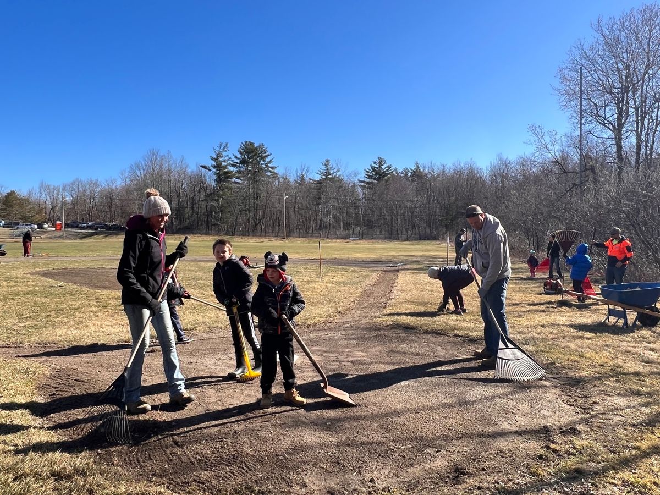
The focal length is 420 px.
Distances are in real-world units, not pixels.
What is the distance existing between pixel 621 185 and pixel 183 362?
720 inches

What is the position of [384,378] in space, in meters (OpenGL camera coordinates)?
(0.68, -1.61, -5.24)

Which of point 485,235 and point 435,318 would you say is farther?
point 435,318

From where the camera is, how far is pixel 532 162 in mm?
42406

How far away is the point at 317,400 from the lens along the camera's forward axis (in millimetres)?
4465

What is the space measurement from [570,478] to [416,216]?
245ft

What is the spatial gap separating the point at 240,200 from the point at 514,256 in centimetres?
5446

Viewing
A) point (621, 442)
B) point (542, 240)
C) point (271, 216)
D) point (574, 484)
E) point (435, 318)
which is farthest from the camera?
point (271, 216)

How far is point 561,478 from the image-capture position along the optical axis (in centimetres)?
304

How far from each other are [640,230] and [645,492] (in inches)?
624

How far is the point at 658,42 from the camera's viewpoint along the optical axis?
2486cm

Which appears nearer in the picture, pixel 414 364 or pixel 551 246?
pixel 414 364

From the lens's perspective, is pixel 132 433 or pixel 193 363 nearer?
pixel 132 433

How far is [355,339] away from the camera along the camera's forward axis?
24.2 feet

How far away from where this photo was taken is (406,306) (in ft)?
34.5

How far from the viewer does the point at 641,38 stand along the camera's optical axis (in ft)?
82.9

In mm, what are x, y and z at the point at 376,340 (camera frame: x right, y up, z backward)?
(790, -1586, -7223)

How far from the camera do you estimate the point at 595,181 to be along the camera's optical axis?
90.8ft

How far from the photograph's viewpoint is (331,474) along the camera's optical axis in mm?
3109

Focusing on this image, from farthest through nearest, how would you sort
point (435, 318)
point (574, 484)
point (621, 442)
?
1. point (435, 318)
2. point (621, 442)
3. point (574, 484)

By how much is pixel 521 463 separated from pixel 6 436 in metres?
4.15

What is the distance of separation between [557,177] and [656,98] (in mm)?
7203

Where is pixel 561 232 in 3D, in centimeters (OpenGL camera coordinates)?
(695, 44, -1276)
